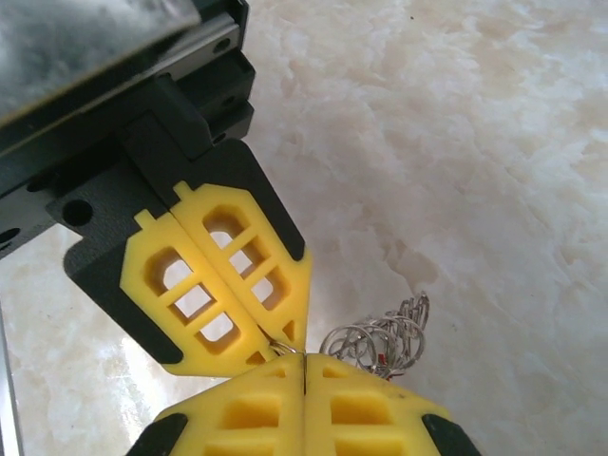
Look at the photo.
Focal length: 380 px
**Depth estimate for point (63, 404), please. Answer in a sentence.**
Looking through the camera, point (63, 404) is about 241 mm away.

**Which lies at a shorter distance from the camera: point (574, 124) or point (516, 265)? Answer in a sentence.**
Between point (574, 124) and point (516, 265), the one more in the foreground is point (516, 265).

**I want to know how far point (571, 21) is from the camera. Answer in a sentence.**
The camera sees point (571, 21) at a depth of 369 mm.

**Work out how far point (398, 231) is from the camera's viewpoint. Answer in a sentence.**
Seen from the camera, point (398, 231) lies at a depth of 280 mm.

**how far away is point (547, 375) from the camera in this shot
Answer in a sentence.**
The depth of point (547, 375) is 228 mm.

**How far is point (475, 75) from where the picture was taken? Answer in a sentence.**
Point (475, 75) appears at a camera distance of 346 mm.

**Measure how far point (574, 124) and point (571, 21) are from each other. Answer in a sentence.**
Measured in 3D, the distance from point (574, 124) to point (571, 21) is 138 mm.

